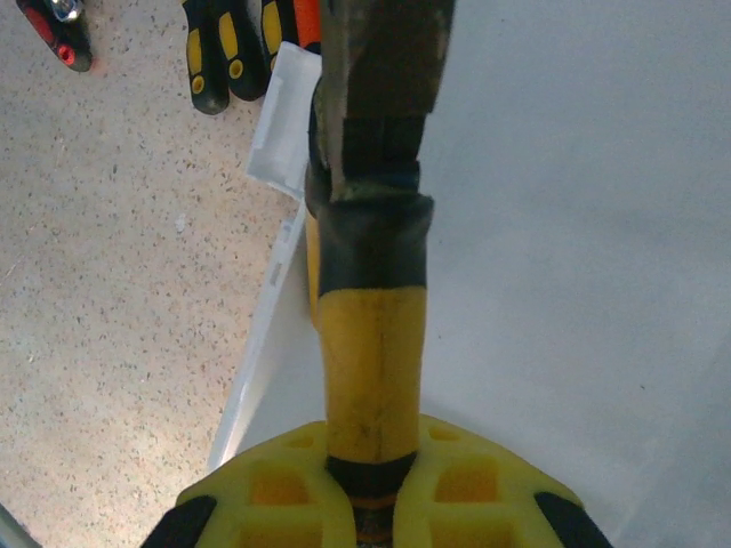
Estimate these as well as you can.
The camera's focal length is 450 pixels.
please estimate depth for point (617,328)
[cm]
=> 14.9
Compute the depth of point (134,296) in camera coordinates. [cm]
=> 26.6
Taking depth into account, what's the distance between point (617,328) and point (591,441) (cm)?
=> 4.1
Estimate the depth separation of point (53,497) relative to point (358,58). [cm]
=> 27.7
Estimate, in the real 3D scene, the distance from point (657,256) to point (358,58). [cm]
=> 13.4
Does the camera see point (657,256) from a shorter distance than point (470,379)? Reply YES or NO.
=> YES
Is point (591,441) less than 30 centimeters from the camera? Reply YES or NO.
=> YES
